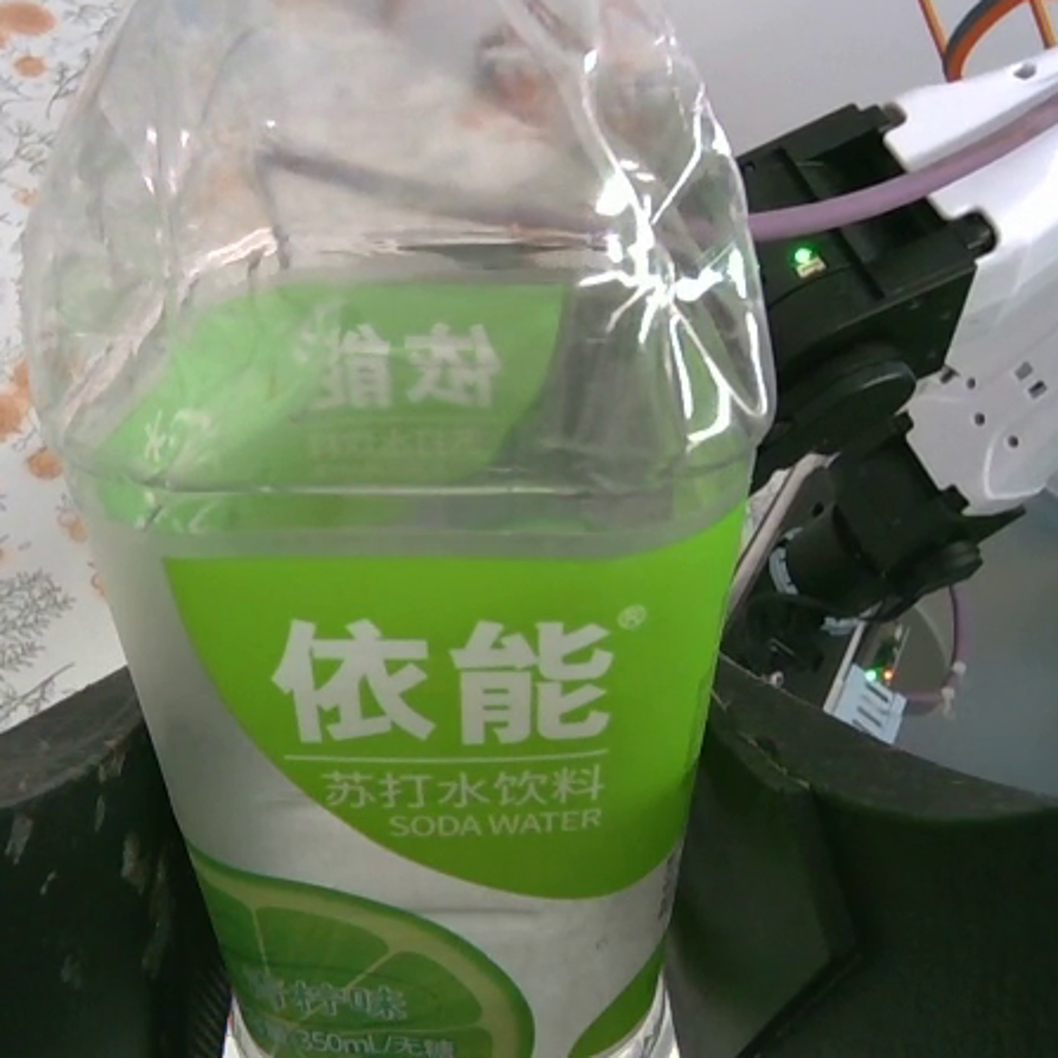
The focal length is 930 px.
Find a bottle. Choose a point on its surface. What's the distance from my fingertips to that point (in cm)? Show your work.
Where the fingertips would meet: pixel (443, 609), depth ≈ 14.9 cm
Bottle: pixel (394, 330), depth ≈ 6.2 cm
Forward = object depth - fingertip depth = 6.2 - 14.9 = -8.7 cm
Right of the fingertips ≈ -0.4 cm
Down from the fingertips ≈ -3.0 cm
Total distance = √(forward² + right² + down²) = √((-8.7)² + (-0.4)² + (-3.0)²) = 9.2 cm
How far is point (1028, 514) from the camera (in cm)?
71.5
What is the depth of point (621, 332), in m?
0.064
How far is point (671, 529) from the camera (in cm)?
6.6
